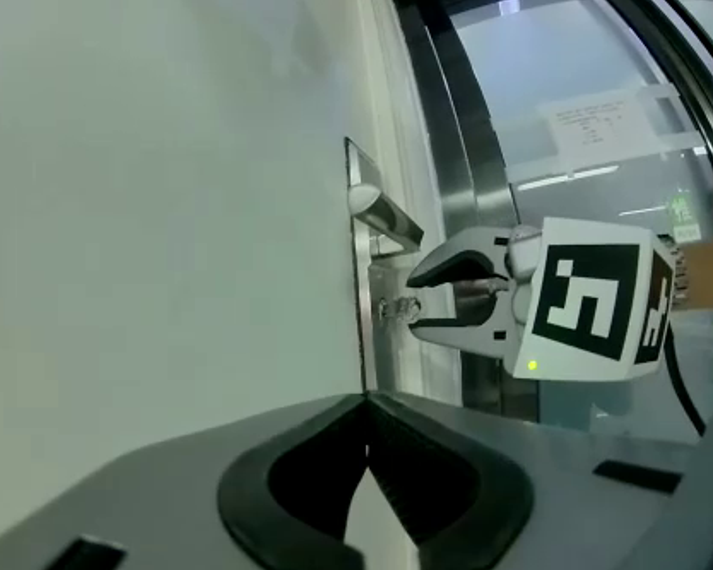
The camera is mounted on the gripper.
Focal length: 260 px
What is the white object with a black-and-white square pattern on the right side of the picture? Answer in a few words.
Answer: Another gripper with a fiducial marker
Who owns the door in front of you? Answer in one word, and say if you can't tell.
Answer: Unknown
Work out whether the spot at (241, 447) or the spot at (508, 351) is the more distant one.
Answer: the spot at (508, 351)
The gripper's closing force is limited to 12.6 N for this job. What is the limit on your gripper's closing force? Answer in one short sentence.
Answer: The closing force is limited to 12.6 N.
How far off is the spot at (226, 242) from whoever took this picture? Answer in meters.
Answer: 0.138 m
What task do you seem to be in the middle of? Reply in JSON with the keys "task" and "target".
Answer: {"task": "operating a door's handle or lock", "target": "door hardware"}
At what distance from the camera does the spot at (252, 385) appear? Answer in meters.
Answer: 0.142 m
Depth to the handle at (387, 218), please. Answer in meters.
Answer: 0.173 m
